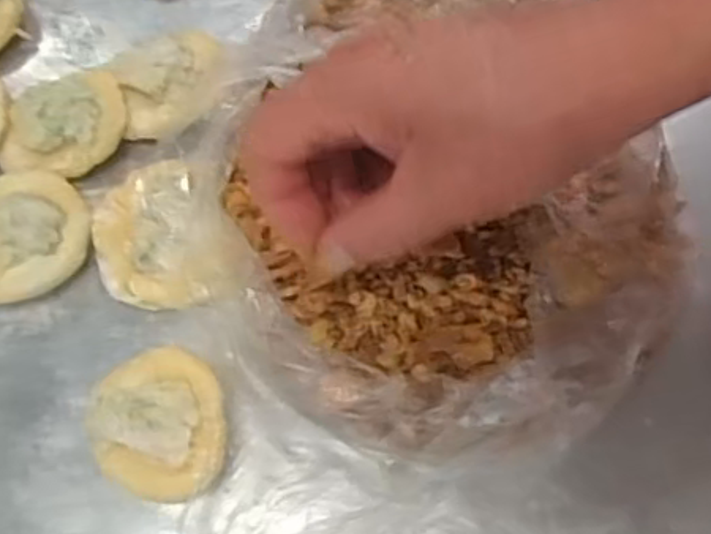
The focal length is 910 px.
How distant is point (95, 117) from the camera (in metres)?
0.41

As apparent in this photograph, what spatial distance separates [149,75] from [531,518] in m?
0.26

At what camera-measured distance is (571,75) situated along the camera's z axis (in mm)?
264

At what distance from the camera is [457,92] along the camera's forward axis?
0.885 feet

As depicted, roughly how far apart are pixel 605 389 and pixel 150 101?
237 mm

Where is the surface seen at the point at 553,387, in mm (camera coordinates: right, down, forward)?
(77, 47, 345)

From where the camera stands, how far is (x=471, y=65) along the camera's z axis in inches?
10.62

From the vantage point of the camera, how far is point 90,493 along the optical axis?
0.37 metres

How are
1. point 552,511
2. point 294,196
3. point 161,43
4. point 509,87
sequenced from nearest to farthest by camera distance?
point 509,87 → point 294,196 → point 552,511 → point 161,43

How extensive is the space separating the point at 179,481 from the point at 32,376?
0.08 meters

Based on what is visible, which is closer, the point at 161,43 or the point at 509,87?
the point at 509,87

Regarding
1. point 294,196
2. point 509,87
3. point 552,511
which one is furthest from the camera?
point 552,511

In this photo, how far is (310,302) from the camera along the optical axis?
364 millimetres

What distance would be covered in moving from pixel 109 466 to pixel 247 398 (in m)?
0.06

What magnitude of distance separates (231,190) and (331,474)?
0.418 ft

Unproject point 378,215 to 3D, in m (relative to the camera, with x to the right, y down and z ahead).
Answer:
(0.008, -0.017, 0.300)

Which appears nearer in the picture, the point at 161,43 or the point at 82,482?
the point at 82,482

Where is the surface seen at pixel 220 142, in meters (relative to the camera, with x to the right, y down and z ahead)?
(-0.057, -0.053, 0.392)

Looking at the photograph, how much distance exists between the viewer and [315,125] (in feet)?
0.95

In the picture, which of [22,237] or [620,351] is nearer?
[620,351]

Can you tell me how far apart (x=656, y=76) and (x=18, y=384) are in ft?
0.93

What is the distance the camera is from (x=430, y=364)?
355mm

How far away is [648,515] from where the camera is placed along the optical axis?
36.1 centimetres
